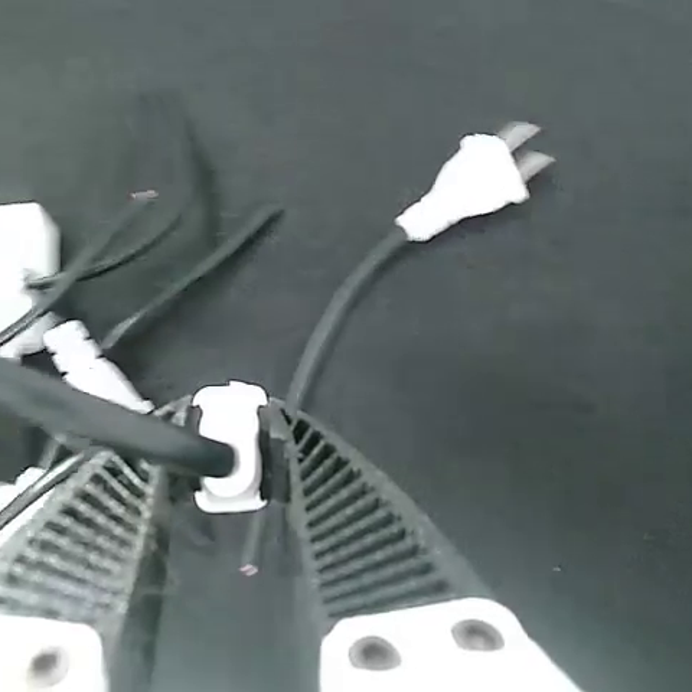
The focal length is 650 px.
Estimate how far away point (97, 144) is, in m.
0.255
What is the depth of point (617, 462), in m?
0.208
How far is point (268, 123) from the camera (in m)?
0.251
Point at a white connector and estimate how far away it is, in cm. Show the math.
Location: (483, 179)
Opposite edges: (458, 152), (483, 213)
Apparent span = √((483 − 458)² + (213 − 152)²) = 66 px
True span ≈ 2.3 cm
Depth = focal length × true span / apparent span = 650 × 2.3 / 66 = 22.7 cm
